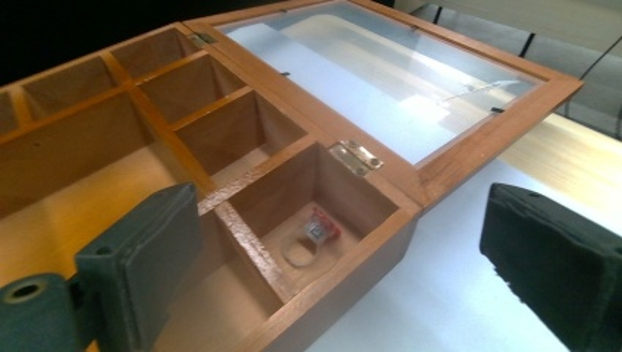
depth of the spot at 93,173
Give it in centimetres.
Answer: 23.2
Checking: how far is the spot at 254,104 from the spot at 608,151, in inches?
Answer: 10.4
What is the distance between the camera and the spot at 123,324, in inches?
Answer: 2.4
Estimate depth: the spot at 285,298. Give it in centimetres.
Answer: 11.6
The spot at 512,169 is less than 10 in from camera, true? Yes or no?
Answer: Yes
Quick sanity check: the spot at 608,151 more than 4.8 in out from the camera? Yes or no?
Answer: Yes
